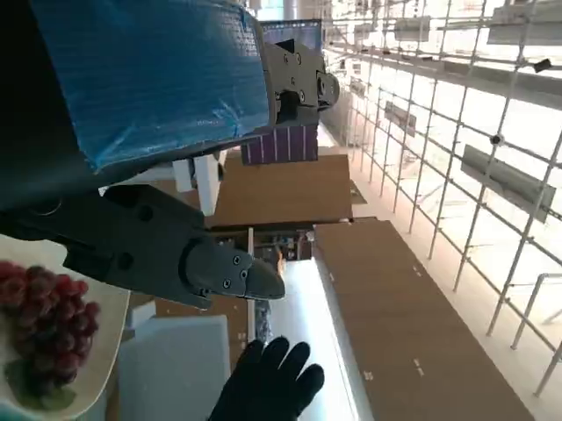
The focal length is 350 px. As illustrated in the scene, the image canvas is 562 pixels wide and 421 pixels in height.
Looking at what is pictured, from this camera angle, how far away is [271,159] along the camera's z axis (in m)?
1.448

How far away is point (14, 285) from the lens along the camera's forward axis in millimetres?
294

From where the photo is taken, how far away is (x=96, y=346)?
1.280 ft

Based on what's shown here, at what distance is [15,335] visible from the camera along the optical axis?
30.0 centimetres

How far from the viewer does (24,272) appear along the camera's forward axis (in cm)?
31.1

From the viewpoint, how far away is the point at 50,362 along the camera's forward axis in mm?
323

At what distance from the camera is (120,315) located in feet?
1.381

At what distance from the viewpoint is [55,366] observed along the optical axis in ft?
1.064
